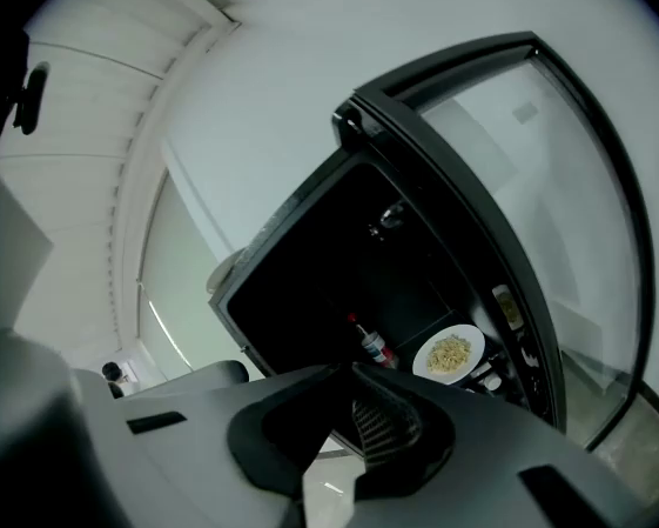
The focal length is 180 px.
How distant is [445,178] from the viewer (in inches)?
4.49

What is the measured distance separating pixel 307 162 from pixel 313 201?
1.459 ft

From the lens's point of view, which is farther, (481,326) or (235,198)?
(235,198)

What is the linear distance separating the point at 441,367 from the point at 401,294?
248 millimetres

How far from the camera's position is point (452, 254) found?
6.62 inches

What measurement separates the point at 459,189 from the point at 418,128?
58 millimetres

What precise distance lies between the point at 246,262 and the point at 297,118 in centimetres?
60.0

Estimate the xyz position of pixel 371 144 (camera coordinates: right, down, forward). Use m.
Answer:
(0.046, -0.139, 0.181)

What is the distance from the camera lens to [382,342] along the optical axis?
1.560 feet

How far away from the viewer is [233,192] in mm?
697

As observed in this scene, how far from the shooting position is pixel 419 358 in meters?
0.317

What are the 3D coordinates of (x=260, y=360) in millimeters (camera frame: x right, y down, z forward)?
(-122, 164, 273)

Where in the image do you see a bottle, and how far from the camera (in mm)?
(371,345), 467 mm

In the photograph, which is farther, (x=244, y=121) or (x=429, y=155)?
(x=244, y=121)

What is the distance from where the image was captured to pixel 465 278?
0.167m

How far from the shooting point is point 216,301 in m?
0.287

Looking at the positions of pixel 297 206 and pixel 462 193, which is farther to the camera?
pixel 297 206

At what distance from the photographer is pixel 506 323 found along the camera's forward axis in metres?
0.148
